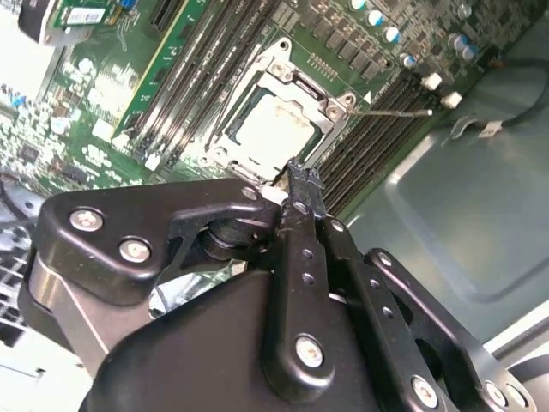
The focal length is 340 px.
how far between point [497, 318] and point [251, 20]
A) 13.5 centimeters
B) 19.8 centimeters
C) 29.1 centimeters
B)
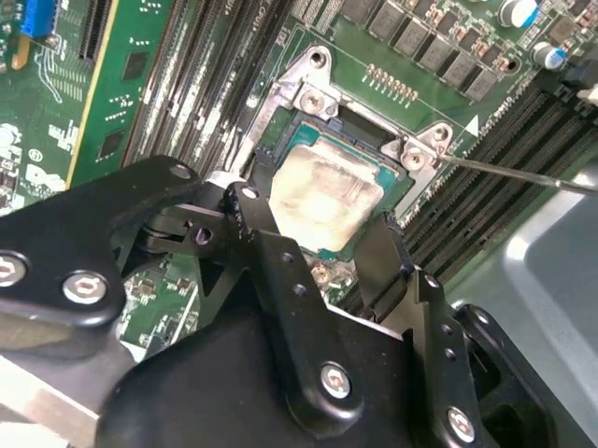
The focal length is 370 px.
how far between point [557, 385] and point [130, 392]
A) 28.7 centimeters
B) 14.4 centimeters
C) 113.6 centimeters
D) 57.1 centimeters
B)
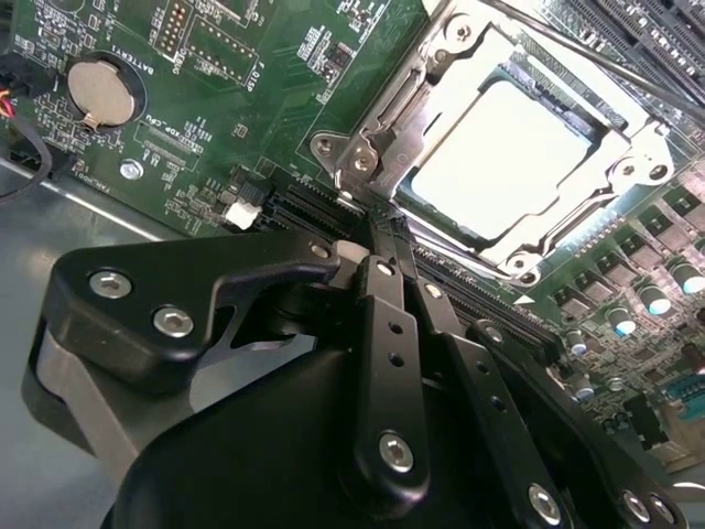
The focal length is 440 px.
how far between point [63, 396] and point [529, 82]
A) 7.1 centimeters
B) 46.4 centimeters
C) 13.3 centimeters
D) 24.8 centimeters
C)
